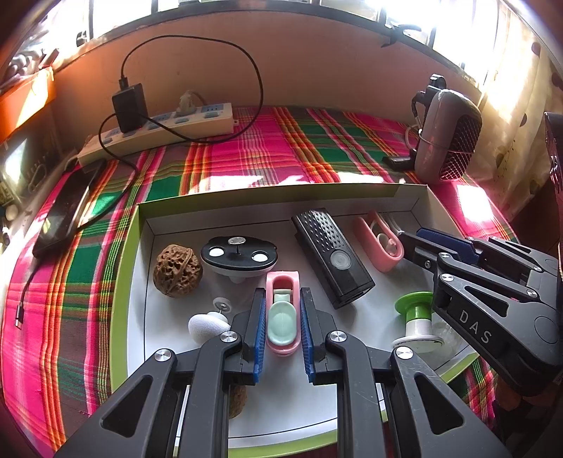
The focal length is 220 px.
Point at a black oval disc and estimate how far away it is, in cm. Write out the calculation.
Position in the image: (240, 254)
Opposite edges: (202, 259), (277, 259)
Span in the image = 277 - 202 = 75 px
True span ≈ 4.4 cm
Depth = focal length × true span / span in the image = 220 × 4.4 / 75 = 12.9 cm
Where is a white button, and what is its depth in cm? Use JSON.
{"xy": [208, 324], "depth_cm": 9.3}
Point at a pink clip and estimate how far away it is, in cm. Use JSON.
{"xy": [378, 240], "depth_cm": 14.8}
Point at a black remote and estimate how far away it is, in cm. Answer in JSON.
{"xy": [333, 255], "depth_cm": 12.6}
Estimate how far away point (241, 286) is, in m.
0.133
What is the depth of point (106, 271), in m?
0.128
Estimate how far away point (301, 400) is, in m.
0.094
